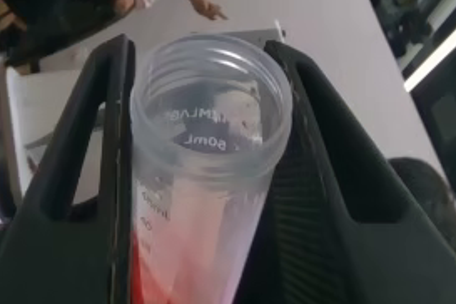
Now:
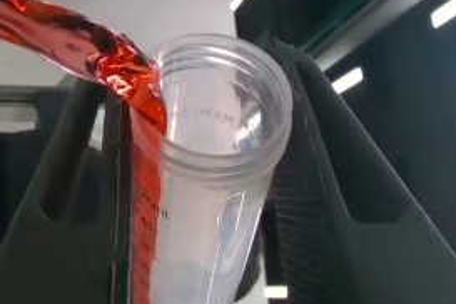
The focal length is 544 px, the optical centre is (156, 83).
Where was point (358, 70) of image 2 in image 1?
out of view
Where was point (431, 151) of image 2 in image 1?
out of view
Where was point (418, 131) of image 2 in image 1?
out of view
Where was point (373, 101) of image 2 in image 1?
out of view
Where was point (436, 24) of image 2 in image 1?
out of view
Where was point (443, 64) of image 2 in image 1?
out of view
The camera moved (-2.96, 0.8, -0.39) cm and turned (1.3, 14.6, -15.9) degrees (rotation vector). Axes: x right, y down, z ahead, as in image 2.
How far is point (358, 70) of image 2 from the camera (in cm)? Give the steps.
Match in image 1: out of view, so can't triangulate
Depth by eye ≈ 400.8 cm
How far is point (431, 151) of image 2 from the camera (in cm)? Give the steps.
Match in image 1: out of view, so can't triangulate
Depth by eye ≈ 342.0 cm
